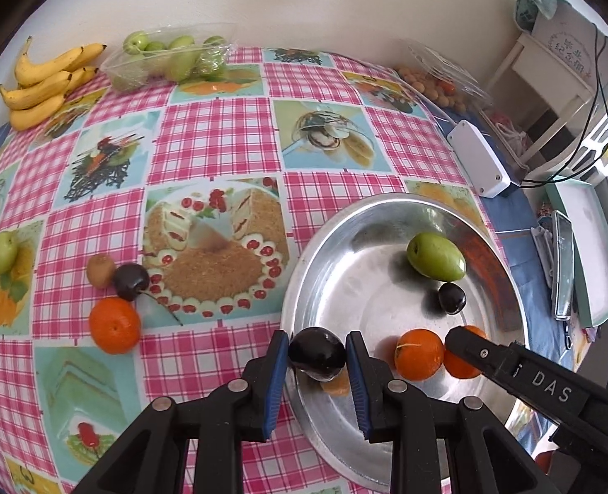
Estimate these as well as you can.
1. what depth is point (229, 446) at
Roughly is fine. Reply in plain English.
Around 46 mm.
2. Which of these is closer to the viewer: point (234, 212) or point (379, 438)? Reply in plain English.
Going with point (379, 438).
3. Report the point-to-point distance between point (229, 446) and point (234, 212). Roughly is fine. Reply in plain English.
Around 167 mm.
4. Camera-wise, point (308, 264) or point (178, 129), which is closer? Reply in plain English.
Point (308, 264) is closer to the camera.
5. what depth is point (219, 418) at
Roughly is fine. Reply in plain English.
That's 55 mm.
